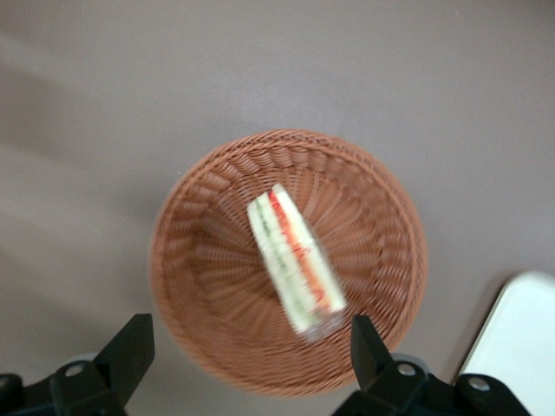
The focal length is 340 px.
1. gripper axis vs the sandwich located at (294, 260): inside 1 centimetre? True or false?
false
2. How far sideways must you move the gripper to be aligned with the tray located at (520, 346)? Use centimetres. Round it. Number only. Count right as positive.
32
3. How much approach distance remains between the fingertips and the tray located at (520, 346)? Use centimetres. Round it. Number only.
23
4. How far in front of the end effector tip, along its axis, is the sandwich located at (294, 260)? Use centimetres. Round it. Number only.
14
